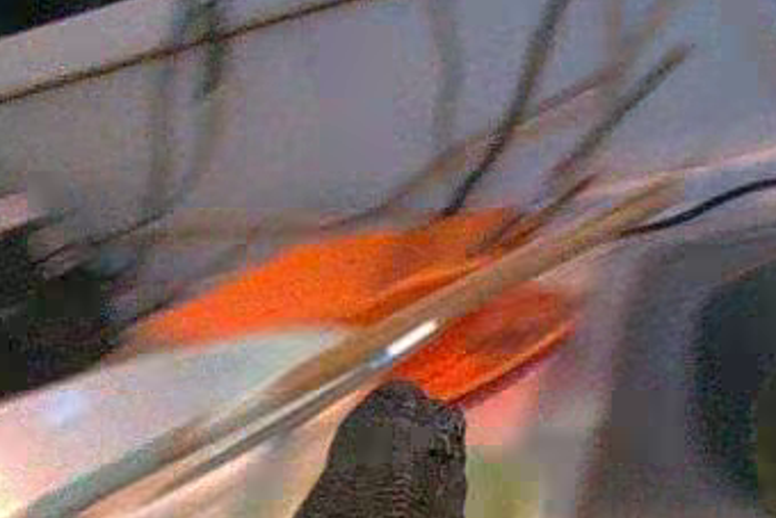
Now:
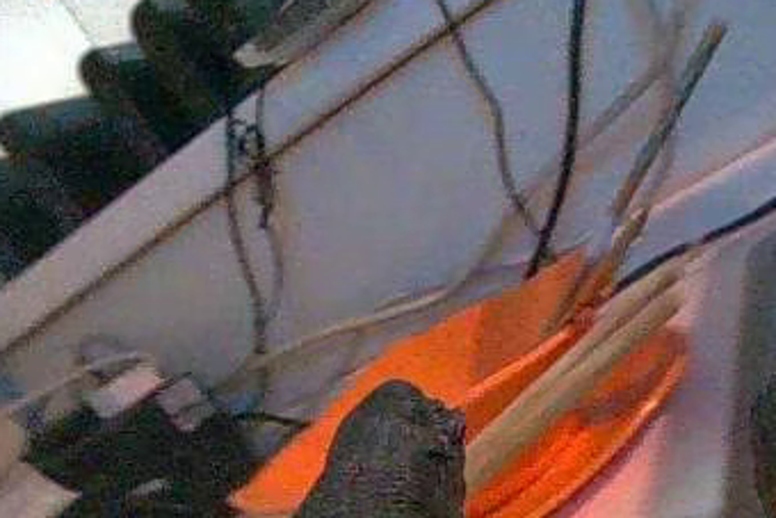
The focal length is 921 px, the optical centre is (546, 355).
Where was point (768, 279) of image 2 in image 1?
[655, 278]
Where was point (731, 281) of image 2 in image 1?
[624, 270]
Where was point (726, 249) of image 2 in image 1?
[626, 246]
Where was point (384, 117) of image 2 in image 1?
[346, 35]
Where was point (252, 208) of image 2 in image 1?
[190, 78]
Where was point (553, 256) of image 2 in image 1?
[469, 210]
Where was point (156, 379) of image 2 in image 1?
[29, 214]
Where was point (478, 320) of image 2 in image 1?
[392, 241]
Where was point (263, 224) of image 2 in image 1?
[198, 97]
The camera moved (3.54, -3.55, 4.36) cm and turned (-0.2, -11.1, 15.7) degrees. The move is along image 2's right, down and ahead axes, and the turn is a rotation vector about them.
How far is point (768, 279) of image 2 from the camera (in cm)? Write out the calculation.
Same point in image 1: (655, 278)
Lens distortion: small
Without the rotation = (655, 278) rotated by (0.2, 11.1, -15.7) degrees = (813, 219)
Parallax in y = 219 - 279 = -60 px
Pixels from centre = 219 - 355 = -136 px
Depth = (focal length · move down - pixels from centre · move ahead) / parallax = (921 · (-3.55) - (-136) · 4.36) / (-60) = (-3269.55 - (-592.96)) / (-60) = -2676.59 / (-60) = 44.6 cm
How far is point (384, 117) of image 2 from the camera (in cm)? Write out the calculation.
Same point in image 1: (346, 35)
Lens distortion: small
Without the rotation = (346, 35) rotated by (0.2, 11.1, -15.7) degrees = (449, 82)
Parallax in x = 449 - 384 = 65 px
Pixels from centre = 449 - 546 = -97 px
Depth = (focal length · move right - pixels from centre · move ahead) / parallax = (921 · 3.54 - (-97) · 4.36) / 65 = (3260.34 - (-422.92)) / 65 = 3683.26 / 65 = 56.7 cm
